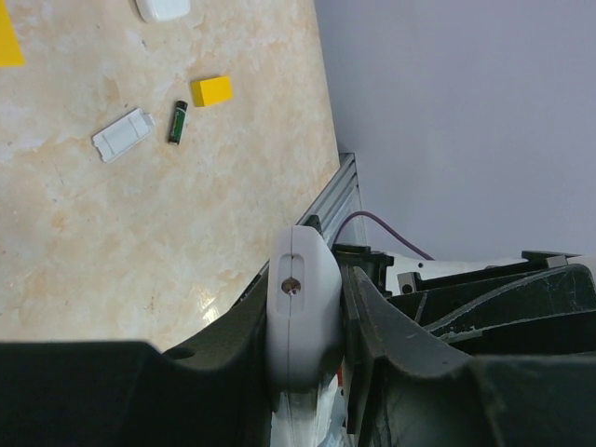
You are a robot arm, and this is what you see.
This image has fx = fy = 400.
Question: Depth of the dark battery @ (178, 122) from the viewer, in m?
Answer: The dark battery @ (178, 122) sits about 0.390 meters away.

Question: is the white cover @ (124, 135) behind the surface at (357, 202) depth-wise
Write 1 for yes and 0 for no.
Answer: 0

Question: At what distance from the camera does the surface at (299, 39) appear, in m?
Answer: Depth: 0.603 meters.

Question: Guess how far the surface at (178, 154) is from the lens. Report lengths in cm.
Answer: Looks like 40.2 centimeters.

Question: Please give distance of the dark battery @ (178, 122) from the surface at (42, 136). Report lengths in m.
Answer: Roughly 0.127 meters in a straight line.

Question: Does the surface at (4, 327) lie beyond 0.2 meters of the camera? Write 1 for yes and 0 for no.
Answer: 1

